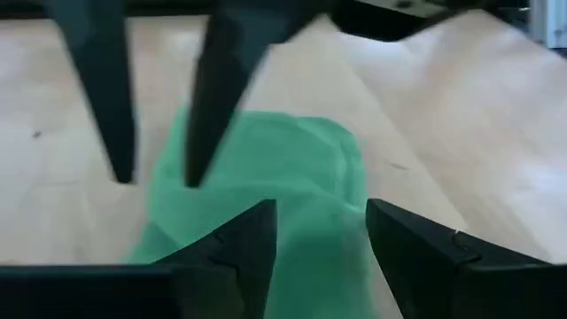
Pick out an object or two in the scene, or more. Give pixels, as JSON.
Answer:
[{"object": "green cloth", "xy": [265, 177]}]

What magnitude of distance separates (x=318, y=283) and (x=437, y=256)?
2.55 inches

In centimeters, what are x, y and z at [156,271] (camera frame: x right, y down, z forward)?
(-1.5, 1.3, 3.3)

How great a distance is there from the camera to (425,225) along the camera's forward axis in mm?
76

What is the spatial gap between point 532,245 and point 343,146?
0.339 feet

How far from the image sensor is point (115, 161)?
0.06 m

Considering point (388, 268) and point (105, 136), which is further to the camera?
point (388, 268)

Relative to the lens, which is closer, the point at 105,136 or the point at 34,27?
the point at 105,136

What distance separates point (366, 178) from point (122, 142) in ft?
0.41

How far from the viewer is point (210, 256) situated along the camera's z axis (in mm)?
61

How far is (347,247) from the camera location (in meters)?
0.13

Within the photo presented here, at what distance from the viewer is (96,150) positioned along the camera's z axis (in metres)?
0.15

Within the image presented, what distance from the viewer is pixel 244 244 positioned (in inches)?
2.67

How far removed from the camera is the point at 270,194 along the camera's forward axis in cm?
14.1

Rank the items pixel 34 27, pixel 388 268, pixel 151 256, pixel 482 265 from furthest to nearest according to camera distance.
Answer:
pixel 34 27, pixel 151 256, pixel 388 268, pixel 482 265

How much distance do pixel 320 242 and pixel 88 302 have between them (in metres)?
0.10

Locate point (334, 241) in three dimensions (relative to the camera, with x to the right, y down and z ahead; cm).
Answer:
(2.2, 3.5, 12.7)

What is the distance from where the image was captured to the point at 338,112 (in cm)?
19.0
